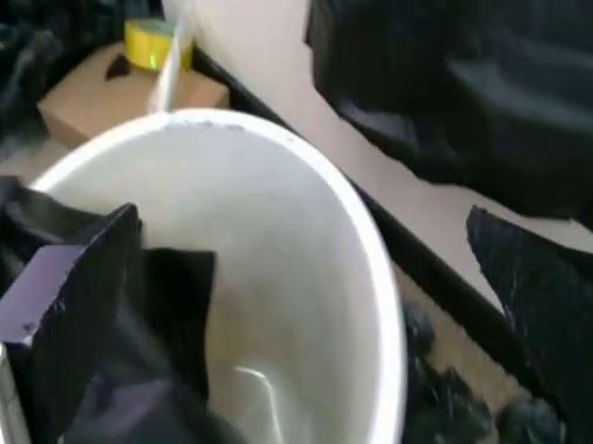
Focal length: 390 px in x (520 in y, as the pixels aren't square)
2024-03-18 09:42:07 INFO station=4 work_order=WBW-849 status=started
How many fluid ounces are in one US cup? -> 8 fluid ounces
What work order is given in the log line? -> The work order is WBW-849.
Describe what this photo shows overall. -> The photo looks down at a round white container standing on the floor near a pale wall. Black plastic-like material lies around it, and a cardboard box sits behind it. The picture is somewhat blurry.
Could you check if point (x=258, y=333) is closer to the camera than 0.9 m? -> yep
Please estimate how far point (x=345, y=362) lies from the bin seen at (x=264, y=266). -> 0.101 m
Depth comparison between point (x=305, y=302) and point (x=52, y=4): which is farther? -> point (x=52, y=4)
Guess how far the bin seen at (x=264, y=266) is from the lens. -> 0.348 m
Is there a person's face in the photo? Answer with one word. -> No
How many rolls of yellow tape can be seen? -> Just one
